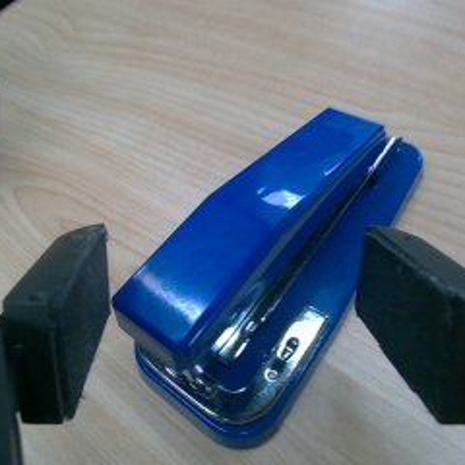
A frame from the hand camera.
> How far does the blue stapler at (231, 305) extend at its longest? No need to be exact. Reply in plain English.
The span of the blue stapler at (231, 305) along its longest direction is 12 cm.
